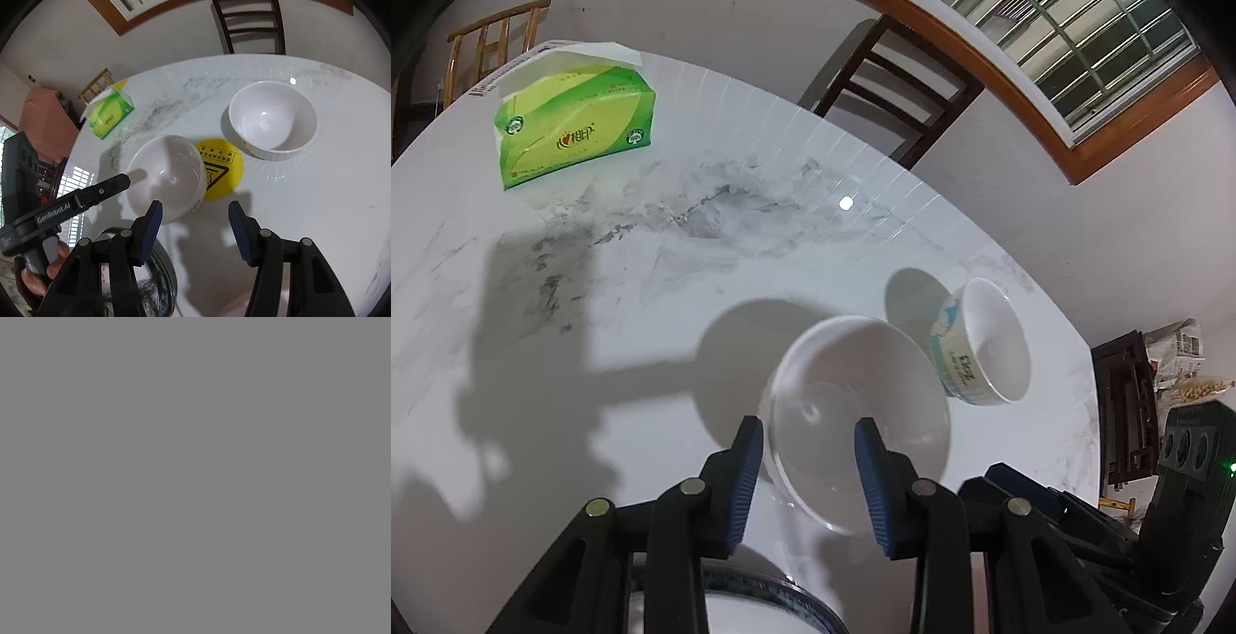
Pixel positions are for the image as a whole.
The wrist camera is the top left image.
**Question:** depth from camera for the dark-rimmed plate at (159, 268)
Answer in centimetres. Use a full sentence.
**Answer:** The dark-rimmed plate at (159, 268) has a depth from the camera of 16.5cm.

**Question:** How far back from the lens is the spot at (163, 90), in centimetres? Use a full sentence.
**Answer:** Looking through the camera, the spot at (163, 90) is about 35.4cm away.

**Question:** Does the camera see the spot at (143, 63) from a shorter distance than the yellow round mat at (222, 168)?
**Answer:** no

**Question:** Is it more than 27cm from the camera to the spot at (161, 91)?
**Answer:** yes

**Question:** Out of the spot at (84, 216) and the spot at (315, 194), which one is the farther away? Use a full sentence.
**Answer:** Comparing the spot at (84, 216) with the spot at (315, 194), the object at greater depth is the spot at (84, 216).

**Question:** Depth reading at the spot at (114, 114), in centimetres? Use a full sentence.
**Answer:** The picture puts the spot at (114, 114) at a depth of 34.2cm.

